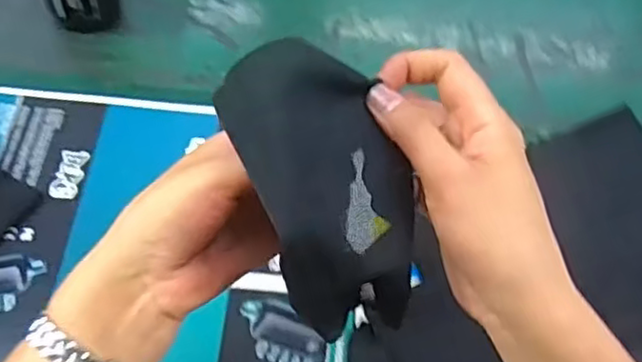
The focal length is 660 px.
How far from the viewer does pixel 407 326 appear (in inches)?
17.80

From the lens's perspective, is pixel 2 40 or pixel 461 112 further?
pixel 2 40

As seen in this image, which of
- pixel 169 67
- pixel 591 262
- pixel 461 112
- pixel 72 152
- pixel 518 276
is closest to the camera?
pixel 518 276

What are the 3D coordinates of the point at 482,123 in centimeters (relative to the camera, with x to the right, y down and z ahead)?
(7.7, -2.8, 31.7)

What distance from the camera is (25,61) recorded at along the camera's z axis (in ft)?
1.872

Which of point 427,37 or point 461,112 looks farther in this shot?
point 427,37

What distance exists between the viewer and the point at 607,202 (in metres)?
0.499

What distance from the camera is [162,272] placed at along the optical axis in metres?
0.317

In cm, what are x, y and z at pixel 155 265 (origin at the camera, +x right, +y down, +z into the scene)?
(-7.8, 4.0, 31.5)

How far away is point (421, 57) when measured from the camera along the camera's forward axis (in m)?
0.328

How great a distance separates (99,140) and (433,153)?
32.2 cm

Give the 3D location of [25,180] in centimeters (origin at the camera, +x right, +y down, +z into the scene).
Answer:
(-22.6, 0.0, 50.6)

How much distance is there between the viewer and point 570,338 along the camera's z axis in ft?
0.958

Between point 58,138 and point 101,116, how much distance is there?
38 millimetres

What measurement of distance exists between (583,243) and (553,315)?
0.198 metres

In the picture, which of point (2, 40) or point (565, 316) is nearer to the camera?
point (565, 316)

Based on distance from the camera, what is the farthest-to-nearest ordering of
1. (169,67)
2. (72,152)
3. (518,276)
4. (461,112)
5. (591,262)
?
1. (169,67)
2. (72,152)
3. (591,262)
4. (461,112)
5. (518,276)

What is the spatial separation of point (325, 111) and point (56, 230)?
277mm

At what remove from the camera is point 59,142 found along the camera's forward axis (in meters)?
0.528

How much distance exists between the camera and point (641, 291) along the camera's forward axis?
1.465 feet

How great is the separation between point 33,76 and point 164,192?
1.028 feet

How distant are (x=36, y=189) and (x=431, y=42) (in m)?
0.372

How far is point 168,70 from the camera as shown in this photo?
0.580m
